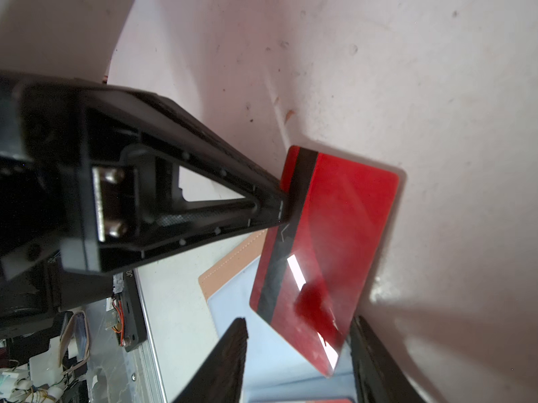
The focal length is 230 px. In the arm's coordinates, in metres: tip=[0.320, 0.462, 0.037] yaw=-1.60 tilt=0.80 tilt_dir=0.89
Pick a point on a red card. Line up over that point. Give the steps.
Red card: pixel (337, 227)
Going straight down, the gripper lands at: (314, 315)
Error right in the image ≈ 0.012 m
Error up in the image ≈ 0.040 m
Image right, in the arm's axes = (cos(yaw), sin(yaw)) = (cos(-1.60), sin(-1.60)) = (-0.029, -1.000)
Image up, in the arm's axes = (-sin(yaw), cos(yaw)) = (1.000, -0.029)
Move = error right × image right + error up × image up = 0.012 × (-0.029, -1.000) + 0.040 × (1.000, -0.029) = (0.040, -0.013) m
Target = tip + move = (0.320, 0.462) + (0.040, -0.013) = (0.360, 0.449) m
Length of the move = √(0.040² + (-0.013)²) = 0.042 m
Lined up before moving (within 0.02 m)? 0.042 ≥ 0.02, so no
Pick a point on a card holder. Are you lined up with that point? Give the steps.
Card holder: pixel (228, 272)
Going straight down, the gripper lands at: (314, 315)
Error right in the image ≈ -0.075 m
Error up in the image ≈ 0.003 m
Image right, in the arm's axes = (cos(yaw), sin(yaw)) = (cos(-1.60), sin(-1.60)) = (-0.029, -1.000)
Image up, in the arm's axes = (-sin(yaw), cos(yaw)) = (1.000, -0.029)
Move = error right × image right + error up × image up = -0.075 × (-0.029, -1.000) + 0.003 × (1.000, -0.029) = (0.005, 0.075) m
Target = tip + move = (0.320, 0.462) + (0.005, 0.075) = (0.325, 0.537) m
Length of the move = √(0.005² + 0.075²) = 0.075 m
Lined up (within 0.02 m)? 0.075 ≥ 0.02, so no
